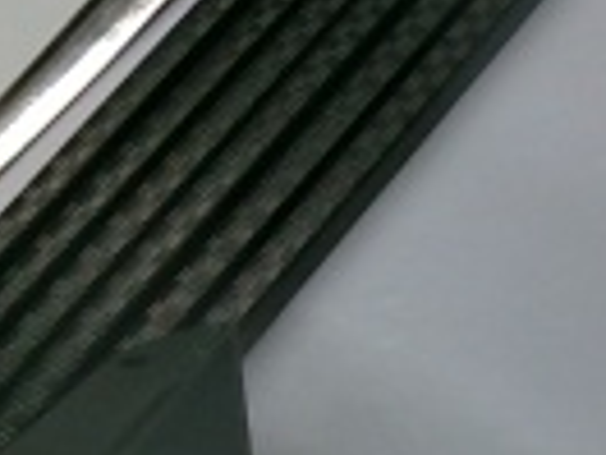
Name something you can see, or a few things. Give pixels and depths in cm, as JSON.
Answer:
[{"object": "black chopsticks", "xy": [337, 112], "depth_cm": 12.7}]

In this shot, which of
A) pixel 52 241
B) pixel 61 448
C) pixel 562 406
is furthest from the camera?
pixel 52 241

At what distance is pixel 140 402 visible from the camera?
77mm

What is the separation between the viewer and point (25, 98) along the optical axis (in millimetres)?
143

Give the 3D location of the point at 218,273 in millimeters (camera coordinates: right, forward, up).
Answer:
(-9, 119, -5)

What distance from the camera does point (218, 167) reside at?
0.415 feet

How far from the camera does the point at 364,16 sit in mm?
133

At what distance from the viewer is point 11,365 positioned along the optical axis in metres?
0.119

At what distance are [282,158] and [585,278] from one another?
3.9cm

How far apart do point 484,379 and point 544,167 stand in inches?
1.14

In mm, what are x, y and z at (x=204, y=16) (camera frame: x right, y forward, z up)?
(-12, 139, 27)

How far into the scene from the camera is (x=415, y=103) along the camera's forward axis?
125 millimetres

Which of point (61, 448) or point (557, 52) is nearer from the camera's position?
point (61, 448)

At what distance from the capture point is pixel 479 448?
10.4cm

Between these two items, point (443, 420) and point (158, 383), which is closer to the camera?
point (158, 383)

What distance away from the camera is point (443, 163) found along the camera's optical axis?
125 millimetres

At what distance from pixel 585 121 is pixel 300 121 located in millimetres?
35

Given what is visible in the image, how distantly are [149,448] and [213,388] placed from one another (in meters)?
0.011
